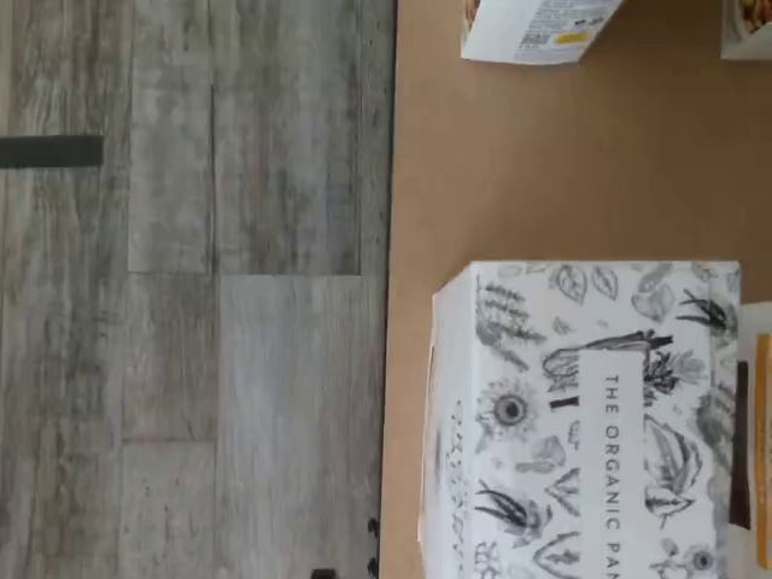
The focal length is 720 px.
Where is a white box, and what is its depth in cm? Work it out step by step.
Location: (502, 30)
Opposite edges: (462, 32), (598, 32)
Size in the image = 598 - 462 = 136 px
Actual size ~ 5.9 cm
Depth = focal length * actual size / size in the image = 720 * 5.9 / 136 = 31.2 cm
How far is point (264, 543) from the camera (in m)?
0.420
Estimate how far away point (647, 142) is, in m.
0.358
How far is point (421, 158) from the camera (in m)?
0.356
